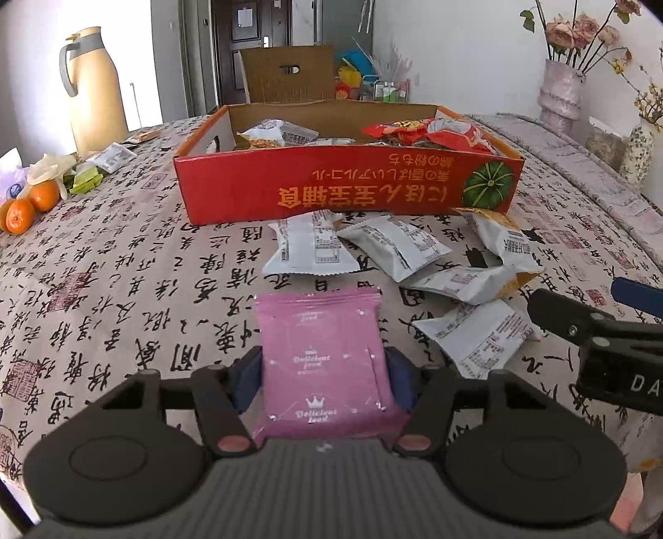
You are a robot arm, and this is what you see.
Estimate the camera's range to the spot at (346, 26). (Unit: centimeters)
221.8 centimeters.
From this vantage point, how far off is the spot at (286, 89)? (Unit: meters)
1.064 meters.
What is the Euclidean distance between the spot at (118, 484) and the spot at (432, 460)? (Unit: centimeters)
6.3 centimeters.
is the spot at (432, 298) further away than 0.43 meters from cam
No.
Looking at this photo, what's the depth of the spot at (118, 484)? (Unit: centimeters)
3.8 centimeters.
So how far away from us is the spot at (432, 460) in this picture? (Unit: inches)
2.1 inches.
